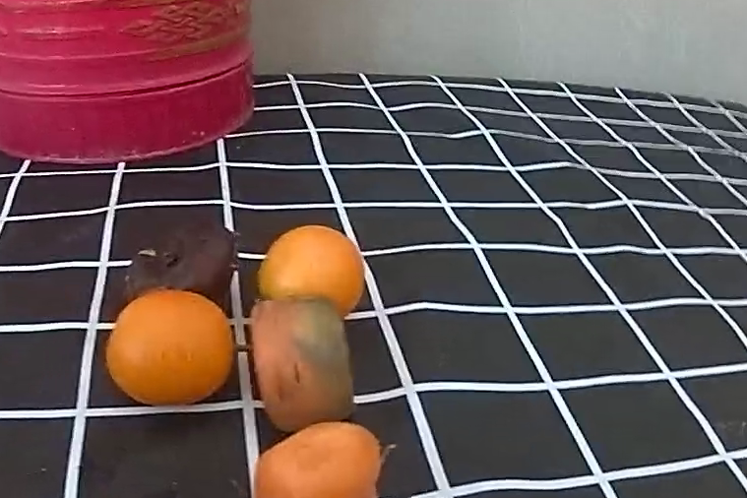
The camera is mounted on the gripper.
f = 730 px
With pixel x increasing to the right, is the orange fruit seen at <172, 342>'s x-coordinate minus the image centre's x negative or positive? negative
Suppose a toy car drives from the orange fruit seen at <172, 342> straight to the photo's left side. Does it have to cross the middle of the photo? no
